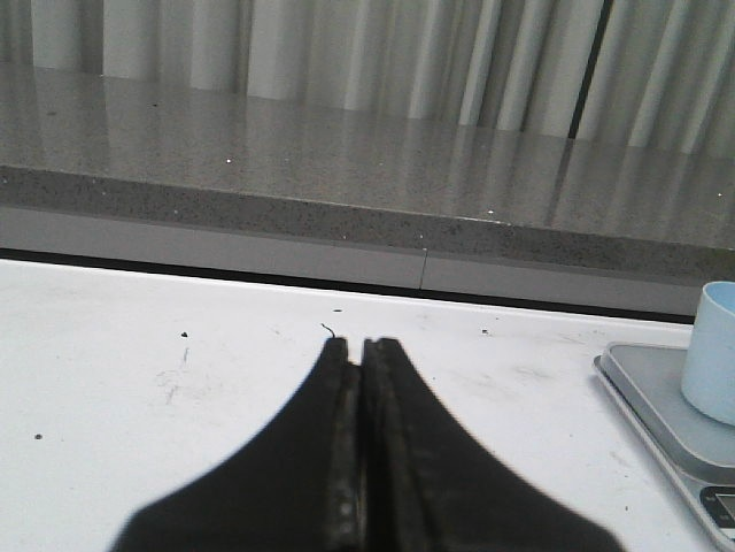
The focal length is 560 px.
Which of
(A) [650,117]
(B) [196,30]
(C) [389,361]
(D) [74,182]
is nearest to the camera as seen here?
(C) [389,361]

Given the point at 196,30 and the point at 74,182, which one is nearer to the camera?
the point at 74,182

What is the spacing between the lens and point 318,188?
0.60 m

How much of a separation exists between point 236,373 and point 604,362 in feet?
0.99

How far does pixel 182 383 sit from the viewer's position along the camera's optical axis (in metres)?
0.42

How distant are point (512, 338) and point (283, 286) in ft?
0.78

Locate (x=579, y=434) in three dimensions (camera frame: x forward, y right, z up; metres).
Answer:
(0.427, 0.159, -0.138)

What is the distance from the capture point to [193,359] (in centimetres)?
44.8

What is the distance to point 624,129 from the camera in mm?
1178

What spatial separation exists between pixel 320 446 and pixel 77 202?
55.1 cm

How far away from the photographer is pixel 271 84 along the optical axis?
42.82 inches

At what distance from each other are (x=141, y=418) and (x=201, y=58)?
83.2 cm

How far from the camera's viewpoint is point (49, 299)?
0.50 meters

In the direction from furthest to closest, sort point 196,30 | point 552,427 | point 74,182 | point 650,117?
point 650,117
point 196,30
point 74,182
point 552,427

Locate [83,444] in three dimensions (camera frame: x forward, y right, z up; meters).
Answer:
(0.351, -0.176, -0.120)

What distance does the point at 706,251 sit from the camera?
0.60 metres

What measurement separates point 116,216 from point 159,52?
2.102ft

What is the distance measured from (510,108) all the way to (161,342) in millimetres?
794

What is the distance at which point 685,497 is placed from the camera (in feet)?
1.18

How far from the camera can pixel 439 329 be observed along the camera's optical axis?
54.9cm

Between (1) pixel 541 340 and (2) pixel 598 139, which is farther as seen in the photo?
(2) pixel 598 139

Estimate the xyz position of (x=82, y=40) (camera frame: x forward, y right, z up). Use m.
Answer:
(1.067, -0.538, 0.393)
